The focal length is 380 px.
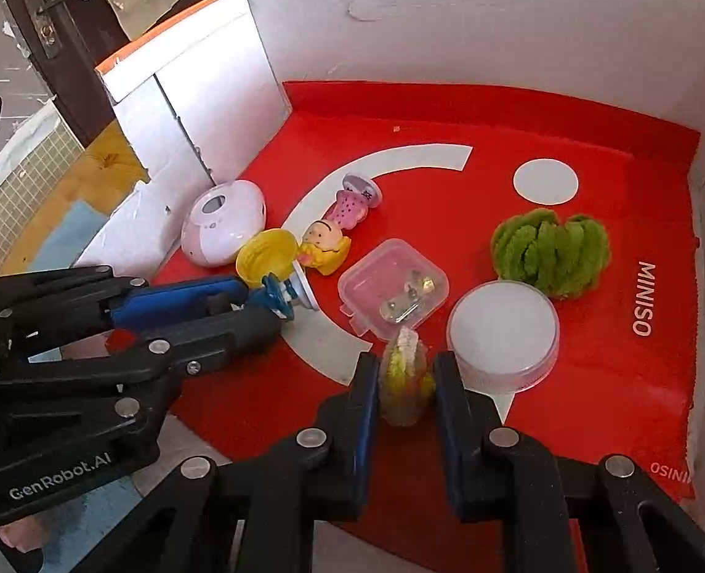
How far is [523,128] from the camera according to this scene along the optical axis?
17.5 centimetres

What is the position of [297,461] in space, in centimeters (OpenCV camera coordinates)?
(-1.2, 3.7, 7.4)

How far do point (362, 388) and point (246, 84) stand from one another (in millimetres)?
205

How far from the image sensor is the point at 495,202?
16.1 cm

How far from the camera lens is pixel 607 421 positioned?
95 mm

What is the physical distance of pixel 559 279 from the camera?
11.6cm

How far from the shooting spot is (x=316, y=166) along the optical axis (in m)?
0.21

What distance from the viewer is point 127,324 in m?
0.13

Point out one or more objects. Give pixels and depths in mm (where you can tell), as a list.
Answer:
- small yellow-green packet toy (402, 383): 109 mm
- white round lidded jar (502, 332): 115 mm
- clear plastic case (393, 288)

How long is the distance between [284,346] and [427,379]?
0.06m

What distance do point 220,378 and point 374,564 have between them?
9.3 centimetres

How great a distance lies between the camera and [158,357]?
10.1 cm

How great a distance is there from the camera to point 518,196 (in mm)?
158

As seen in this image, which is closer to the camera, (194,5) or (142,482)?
(142,482)

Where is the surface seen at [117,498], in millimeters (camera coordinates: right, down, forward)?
(-115, 100, 134)

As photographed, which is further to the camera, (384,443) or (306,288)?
(306,288)

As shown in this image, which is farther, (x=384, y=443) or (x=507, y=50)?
(x=507, y=50)

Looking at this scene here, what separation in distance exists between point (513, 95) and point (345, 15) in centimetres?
10.3
